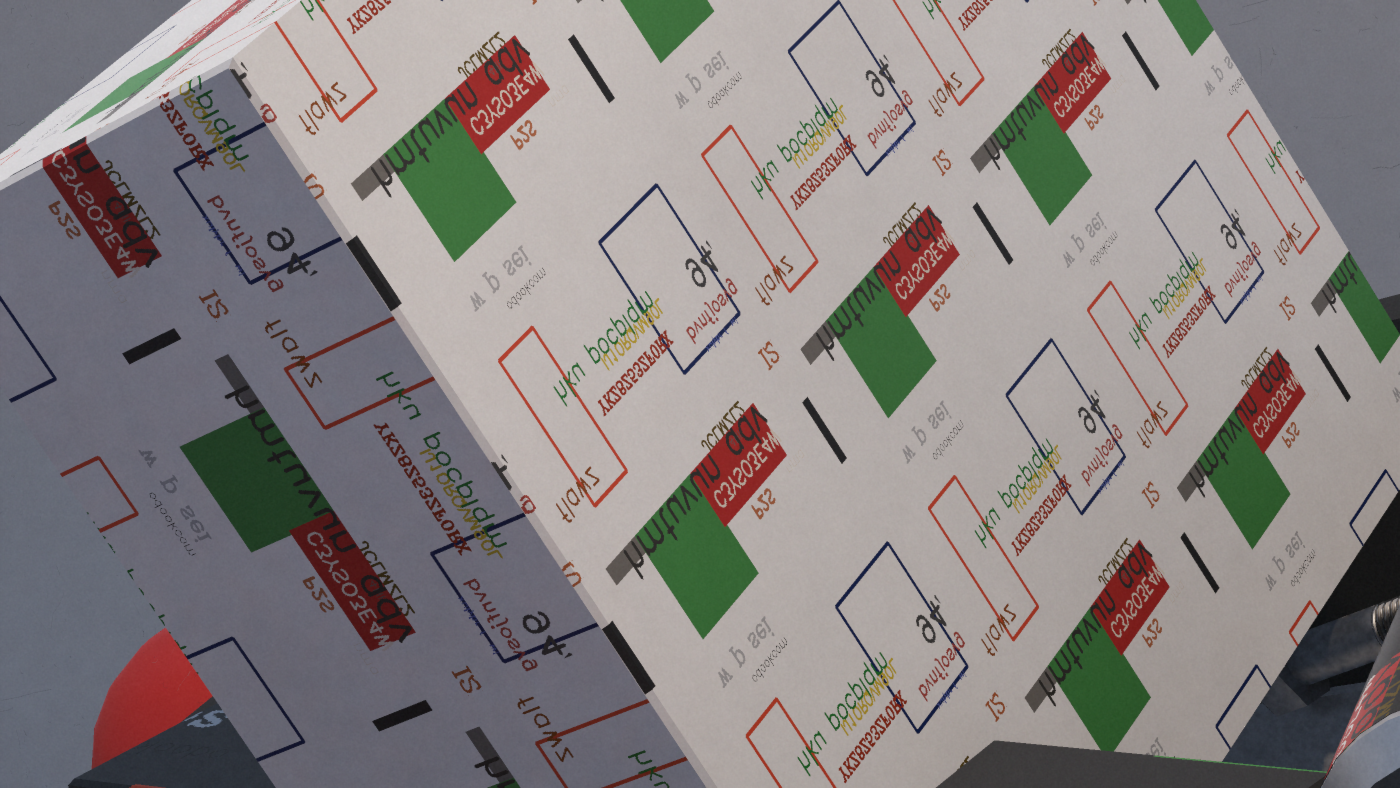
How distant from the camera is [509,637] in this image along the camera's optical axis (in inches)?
22.90

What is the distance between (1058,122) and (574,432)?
12.9cm

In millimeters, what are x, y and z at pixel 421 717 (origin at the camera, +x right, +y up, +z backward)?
(-35, -41, -595)

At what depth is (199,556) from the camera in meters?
0.598

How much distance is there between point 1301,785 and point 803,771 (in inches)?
2.43

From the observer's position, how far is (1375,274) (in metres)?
1.068

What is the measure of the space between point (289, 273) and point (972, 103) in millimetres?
135

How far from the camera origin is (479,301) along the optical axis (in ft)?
1.889

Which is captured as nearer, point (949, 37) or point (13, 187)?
point (13, 187)

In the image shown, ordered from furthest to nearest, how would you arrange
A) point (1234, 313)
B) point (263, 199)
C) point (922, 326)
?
point (1234, 313) → point (922, 326) → point (263, 199)

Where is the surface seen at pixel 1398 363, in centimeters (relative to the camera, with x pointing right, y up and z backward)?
(10.8, 0.5, -73.2)

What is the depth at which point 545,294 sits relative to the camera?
0.585 metres

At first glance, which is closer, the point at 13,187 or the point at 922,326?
the point at 13,187

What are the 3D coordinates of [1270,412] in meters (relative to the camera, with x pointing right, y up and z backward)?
(0.084, -0.003, -0.700)

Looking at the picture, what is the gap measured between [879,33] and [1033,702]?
9.6cm

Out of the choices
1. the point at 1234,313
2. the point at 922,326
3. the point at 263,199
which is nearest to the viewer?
the point at 263,199

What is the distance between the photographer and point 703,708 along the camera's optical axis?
0.582 metres

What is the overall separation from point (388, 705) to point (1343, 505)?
0.176 m

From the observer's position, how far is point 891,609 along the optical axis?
2.024 ft

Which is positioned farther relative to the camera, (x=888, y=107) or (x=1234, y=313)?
(x=1234, y=313)

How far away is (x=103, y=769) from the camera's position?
0.687 meters

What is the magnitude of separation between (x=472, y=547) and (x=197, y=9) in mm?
98

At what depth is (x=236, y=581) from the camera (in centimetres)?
59.8
